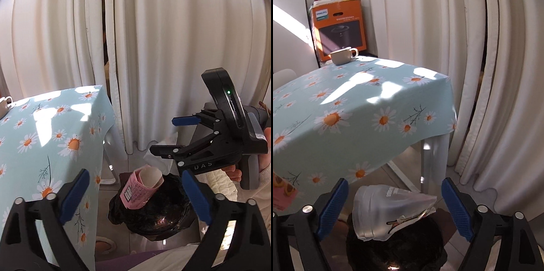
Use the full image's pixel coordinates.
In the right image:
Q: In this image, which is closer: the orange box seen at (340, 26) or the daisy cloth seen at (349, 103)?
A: daisy cloth
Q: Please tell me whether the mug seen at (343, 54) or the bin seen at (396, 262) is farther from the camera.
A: mug
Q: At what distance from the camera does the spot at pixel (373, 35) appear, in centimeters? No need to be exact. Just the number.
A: 109
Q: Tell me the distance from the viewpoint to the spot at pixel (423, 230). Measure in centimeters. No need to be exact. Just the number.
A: 37
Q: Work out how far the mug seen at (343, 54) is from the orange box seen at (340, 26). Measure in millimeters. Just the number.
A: 712
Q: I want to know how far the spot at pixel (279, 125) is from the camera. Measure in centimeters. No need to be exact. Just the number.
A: 20
